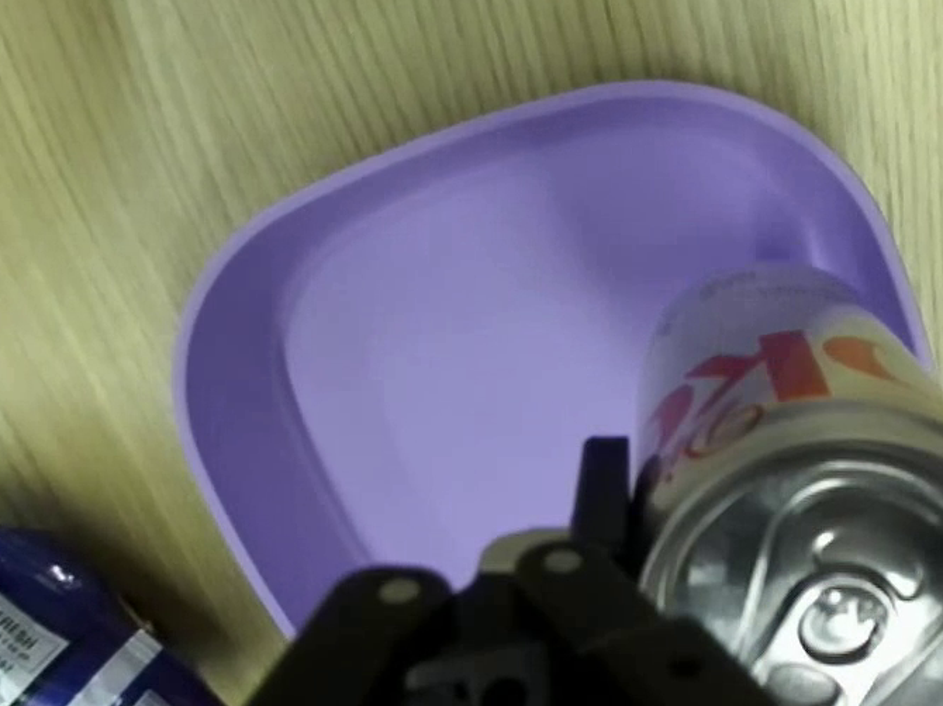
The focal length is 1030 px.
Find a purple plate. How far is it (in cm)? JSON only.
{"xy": [424, 308], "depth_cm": 27.4}
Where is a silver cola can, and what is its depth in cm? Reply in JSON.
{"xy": [843, 554], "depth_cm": 13.7}
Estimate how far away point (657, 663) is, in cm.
9.2
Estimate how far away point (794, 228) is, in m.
0.264
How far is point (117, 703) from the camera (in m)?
0.260
